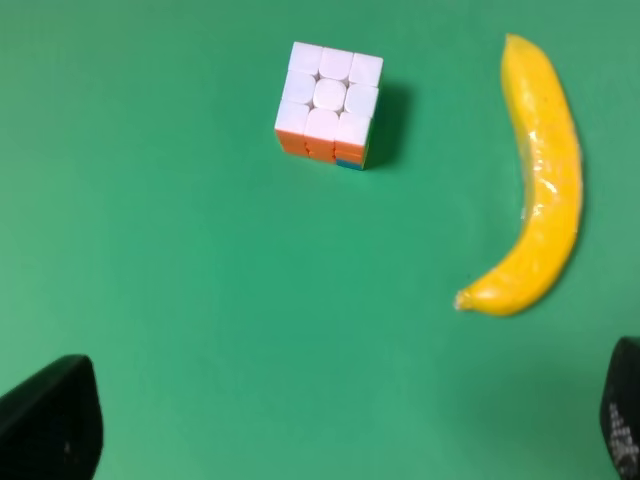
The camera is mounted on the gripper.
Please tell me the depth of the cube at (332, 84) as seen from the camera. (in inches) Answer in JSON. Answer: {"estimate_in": 14.5}
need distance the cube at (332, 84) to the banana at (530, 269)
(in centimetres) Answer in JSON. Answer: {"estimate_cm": 16.6}
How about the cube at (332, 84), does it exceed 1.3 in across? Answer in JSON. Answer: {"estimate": true}
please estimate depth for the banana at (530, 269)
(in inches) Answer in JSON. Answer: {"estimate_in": 14.8}
